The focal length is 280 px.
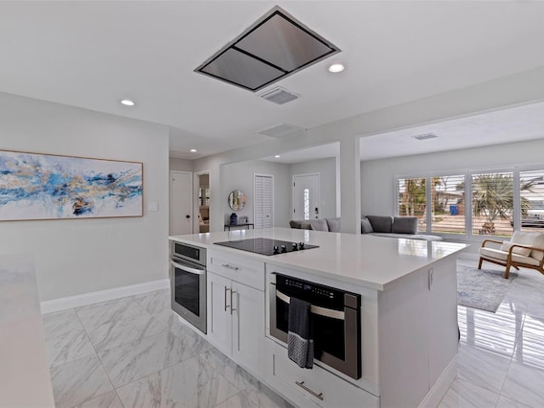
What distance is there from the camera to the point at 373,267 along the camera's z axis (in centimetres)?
141

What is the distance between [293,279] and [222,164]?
5033mm

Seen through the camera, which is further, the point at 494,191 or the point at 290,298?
the point at 494,191

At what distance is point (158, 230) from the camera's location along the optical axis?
4.13 metres

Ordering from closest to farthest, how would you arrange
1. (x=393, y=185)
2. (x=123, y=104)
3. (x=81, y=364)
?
(x=81, y=364), (x=123, y=104), (x=393, y=185)

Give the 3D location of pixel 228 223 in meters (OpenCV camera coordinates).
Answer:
(-1.15, 0.52, 7.39)

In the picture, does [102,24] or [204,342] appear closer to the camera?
[102,24]

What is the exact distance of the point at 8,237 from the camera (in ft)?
10.1

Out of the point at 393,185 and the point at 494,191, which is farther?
the point at 393,185

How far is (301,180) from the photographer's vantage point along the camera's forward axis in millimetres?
8599

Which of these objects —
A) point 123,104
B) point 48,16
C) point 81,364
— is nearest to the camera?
point 48,16

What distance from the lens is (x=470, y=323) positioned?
9.25 ft

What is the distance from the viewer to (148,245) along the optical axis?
4035 mm

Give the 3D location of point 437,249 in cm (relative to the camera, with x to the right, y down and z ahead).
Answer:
(114, 31, 186)

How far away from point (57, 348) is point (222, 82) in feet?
9.23

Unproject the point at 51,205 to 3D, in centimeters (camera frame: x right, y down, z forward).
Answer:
(-257, 2, 330)

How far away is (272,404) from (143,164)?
11.3ft

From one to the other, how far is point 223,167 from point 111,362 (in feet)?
15.8

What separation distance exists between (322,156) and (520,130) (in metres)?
4.09

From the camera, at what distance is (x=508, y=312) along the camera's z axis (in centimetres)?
305

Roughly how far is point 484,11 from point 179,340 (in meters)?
3.40

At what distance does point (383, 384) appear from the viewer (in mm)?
1234

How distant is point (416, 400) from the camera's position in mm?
1463
